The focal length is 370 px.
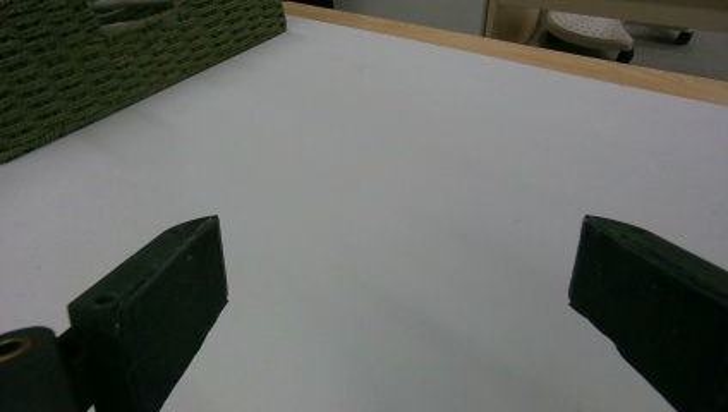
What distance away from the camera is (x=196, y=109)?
1.291 feet

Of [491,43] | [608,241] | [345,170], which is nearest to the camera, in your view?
[608,241]

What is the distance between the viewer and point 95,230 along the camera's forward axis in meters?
0.28

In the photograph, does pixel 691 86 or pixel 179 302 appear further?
pixel 691 86

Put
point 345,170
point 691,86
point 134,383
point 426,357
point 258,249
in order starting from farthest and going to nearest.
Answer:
1. point 691,86
2. point 345,170
3. point 258,249
4. point 426,357
5. point 134,383

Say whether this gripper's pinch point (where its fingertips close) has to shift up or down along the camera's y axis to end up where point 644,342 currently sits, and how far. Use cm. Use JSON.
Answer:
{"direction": "down", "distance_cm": 2.2}

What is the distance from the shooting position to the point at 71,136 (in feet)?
1.23

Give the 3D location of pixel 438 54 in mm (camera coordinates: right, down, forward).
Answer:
(88, -178, 437)

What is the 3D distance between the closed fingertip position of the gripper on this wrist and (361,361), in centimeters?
10.9

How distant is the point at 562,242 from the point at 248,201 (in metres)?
0.22

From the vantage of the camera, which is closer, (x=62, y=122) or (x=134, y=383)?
(x=134, y=383)

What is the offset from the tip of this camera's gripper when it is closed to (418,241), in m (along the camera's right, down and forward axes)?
(0.027, 0.017, 0.132)

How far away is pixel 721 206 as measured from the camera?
0.24m

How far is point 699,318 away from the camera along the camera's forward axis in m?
0.07

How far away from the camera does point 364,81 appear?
40.4cm

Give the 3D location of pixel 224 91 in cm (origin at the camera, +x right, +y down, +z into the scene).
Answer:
(-15.6, -12.7, 41.5)

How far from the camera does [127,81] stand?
396 mm

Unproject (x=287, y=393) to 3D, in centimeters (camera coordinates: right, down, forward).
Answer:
(-3.7, 9.3, 18.4)

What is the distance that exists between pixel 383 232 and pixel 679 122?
0.27m

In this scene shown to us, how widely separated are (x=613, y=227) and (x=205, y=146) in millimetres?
333

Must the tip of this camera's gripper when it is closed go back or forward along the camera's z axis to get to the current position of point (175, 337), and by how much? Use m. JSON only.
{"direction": "back", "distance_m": 0.041}

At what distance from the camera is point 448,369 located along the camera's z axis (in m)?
0.18

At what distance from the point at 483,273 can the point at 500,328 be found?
0.04m

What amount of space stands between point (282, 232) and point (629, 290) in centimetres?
21.3

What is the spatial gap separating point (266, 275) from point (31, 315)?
14.6 cm

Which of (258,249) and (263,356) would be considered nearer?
(263,356)

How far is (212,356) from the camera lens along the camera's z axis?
0.20 metres
